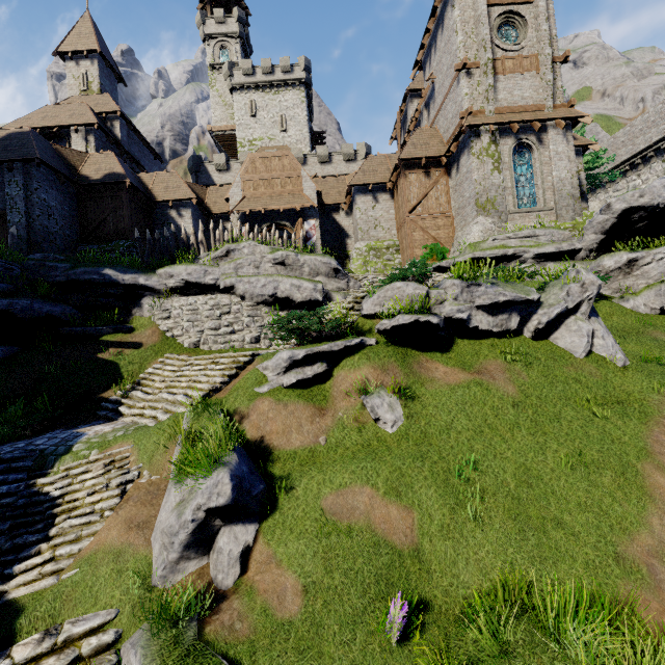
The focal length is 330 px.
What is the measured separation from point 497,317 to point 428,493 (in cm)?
634

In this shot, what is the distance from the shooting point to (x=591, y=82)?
7875 cm

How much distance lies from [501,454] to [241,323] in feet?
39.2

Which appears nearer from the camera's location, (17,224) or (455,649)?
(455,649)

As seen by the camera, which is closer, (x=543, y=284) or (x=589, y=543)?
(x=589, y=543)

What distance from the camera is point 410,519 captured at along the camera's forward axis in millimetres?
6617

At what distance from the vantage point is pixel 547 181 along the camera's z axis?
18859 millimetres

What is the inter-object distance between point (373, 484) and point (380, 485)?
0.50 feet

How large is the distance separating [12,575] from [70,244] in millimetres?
19650

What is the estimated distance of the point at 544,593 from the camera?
18.3 ft

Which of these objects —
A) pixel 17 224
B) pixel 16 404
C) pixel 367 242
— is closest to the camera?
pixel 16 404

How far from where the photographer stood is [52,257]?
15297 mm

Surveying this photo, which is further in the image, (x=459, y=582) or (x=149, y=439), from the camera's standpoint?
(x=149, y=439)

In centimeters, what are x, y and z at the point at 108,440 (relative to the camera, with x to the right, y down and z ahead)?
(-610, 293, 905)

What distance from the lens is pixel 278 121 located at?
44.8 metres

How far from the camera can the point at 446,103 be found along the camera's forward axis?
21484 millimetres

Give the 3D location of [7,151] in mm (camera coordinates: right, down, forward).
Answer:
(-17761, -9918, 18188)

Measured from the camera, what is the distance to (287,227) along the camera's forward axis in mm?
24922

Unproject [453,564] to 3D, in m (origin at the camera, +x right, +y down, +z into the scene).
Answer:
(2.24, 4.30, 6.16)

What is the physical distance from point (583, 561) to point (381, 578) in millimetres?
3554

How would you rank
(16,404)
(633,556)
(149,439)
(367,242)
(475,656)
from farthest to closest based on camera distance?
(367,242) > (16,404) > (149,439) > (633,556) > (475,656)

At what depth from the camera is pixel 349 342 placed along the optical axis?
9656 millimetres

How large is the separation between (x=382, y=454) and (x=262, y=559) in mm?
3209
